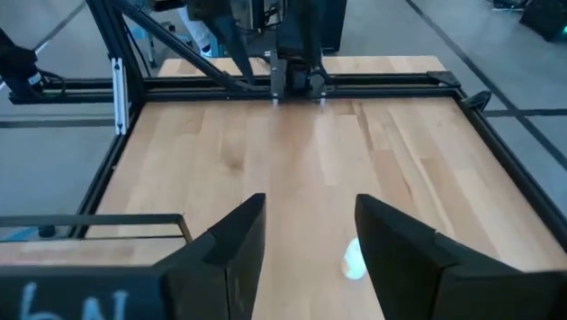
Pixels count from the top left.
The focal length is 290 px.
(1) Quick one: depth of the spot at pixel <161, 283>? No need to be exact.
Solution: Estimated at 0.03 metres.
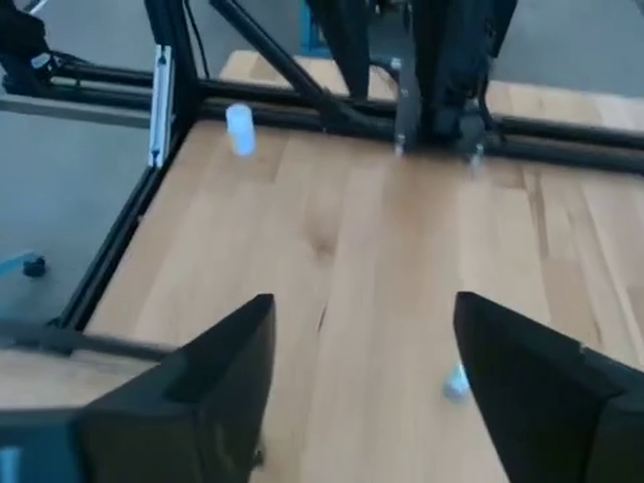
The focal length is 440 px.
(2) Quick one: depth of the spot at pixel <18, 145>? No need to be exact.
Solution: Estimated at 1.77 metres.
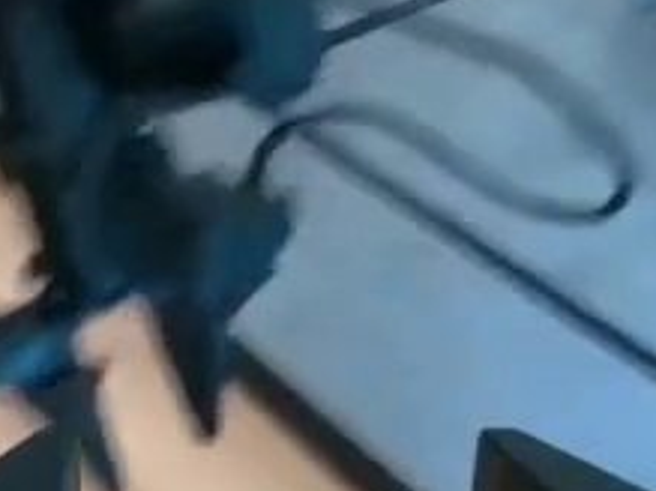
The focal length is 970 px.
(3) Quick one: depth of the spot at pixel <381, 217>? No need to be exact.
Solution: Estimated at 2.16 metres.
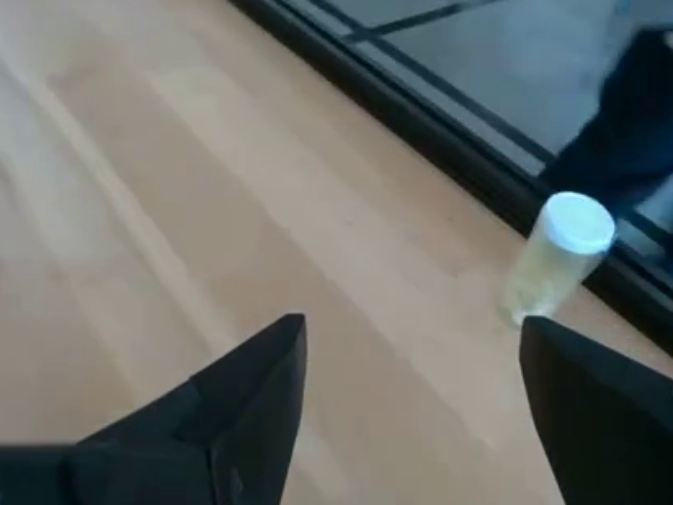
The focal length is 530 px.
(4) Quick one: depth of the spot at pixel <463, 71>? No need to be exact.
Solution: Estimated at 1.72 metres.
